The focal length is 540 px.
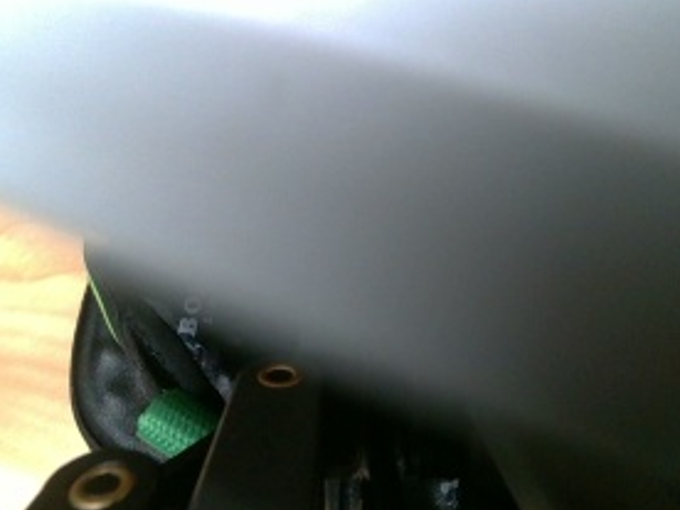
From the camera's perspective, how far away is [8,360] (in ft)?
0.650

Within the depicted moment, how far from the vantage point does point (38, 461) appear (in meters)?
0.189

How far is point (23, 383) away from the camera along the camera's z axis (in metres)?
0.195

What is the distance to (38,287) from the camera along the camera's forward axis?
20.3 cm

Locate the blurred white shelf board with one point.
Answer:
(486, 200)

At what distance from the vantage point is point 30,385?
19.5cm

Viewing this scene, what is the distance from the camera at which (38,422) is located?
0.628 ft

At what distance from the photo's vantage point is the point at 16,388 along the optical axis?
195 millimetres

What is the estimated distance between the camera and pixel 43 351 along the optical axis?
197 mm
